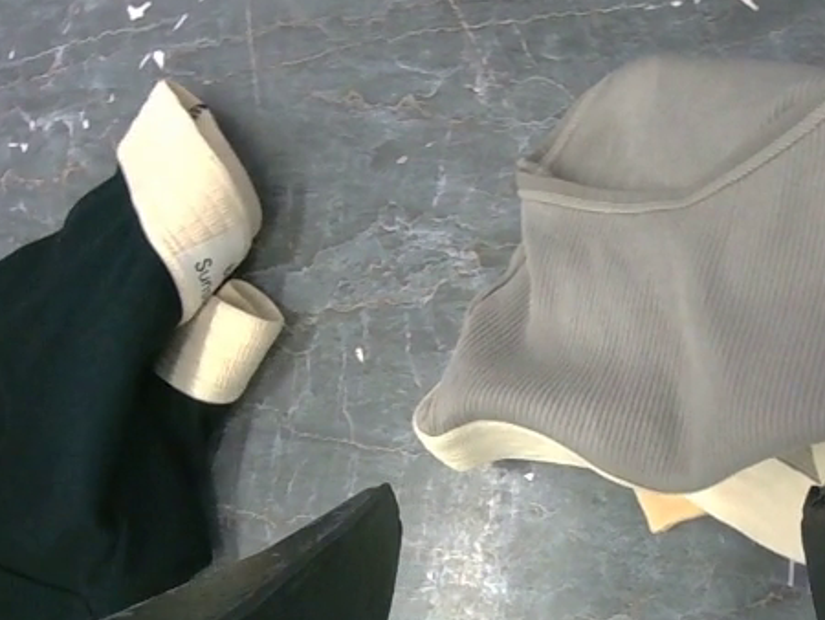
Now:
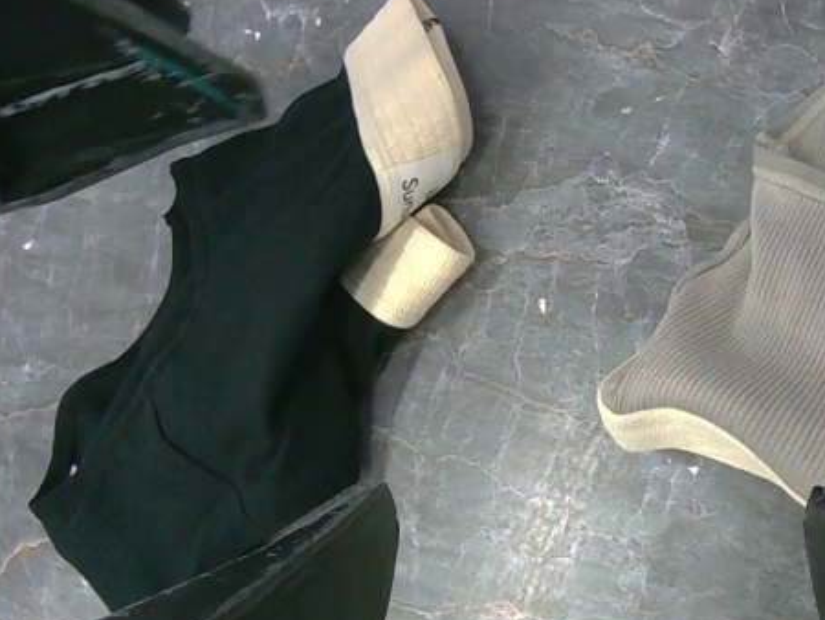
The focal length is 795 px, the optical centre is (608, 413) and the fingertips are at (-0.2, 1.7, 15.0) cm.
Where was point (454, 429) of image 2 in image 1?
[299, 490]
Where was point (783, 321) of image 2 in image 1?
[565, 322]
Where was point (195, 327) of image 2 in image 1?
[9, 447]
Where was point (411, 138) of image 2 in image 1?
[195, 221]
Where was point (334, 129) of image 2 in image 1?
[117, 226]
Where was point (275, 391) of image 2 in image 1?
[103, 490]
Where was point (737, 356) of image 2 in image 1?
[530, 361]
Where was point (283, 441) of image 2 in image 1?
[120, 538]
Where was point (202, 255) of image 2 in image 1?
[4, 374]
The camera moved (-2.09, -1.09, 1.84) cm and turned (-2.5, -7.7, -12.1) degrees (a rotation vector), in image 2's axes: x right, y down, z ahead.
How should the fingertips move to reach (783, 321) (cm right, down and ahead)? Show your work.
Same point in image 1: (565, 322)
Lens distortion: small
Without the rotation = (565, 322) rotated by (2.5, 7.7, 12.1) degrees = (695, 291)
Parallax in x = 695 - 783 = -88 px
Pixels from centre = 695 - 608 = 87 px
Depth = (focal length * move right - pixels from centre * move ahead) / parallax = (795 * (-2.09) - 87 * 1.84) / (-88) = (-1661.55 - 160.08) / (-88) = -1821.63 / (-88) = 20.7 cm
Right of the camera = (x - centre x) * depth / focal length = (783 - 608) * 20.7 / 795 = 4.6 cm
Down from the camera = (y - centre y) * depth / focal length = (321 - 413) * 20.7 / 795 = -2.4 cm
Offset = (right, down, depth) - fingertips = (4.6, -2.4, 20.7) - (-0.2, 1.7, 15.0) = (4.8, -4.1, 5.7) cm
Would closing now pinch that exact spot? no
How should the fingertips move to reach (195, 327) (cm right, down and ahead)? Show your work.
Same point in image 1: (9, 447)
Lens distortion: small, but there's too little parallax to triangulate reliably
Depth ≈ 28.3 cm
Right of the camera = (x - centre x) * depth / focal length = (195 - 608) * 28.3 / 795 = -14.7 cm
Down from the camera = (y - centre y) * depth / focal length = (327 - 413) * 28.3 / 795 = -3.1 cm
Offset = (right, down, depth) - fingertips = (-14.7, -3.1, 28.3) - (-0.2, 1.7, 15.0) = (-14.5, -4.8, 13.3) cm
Would closing now pinch that exact spot? no
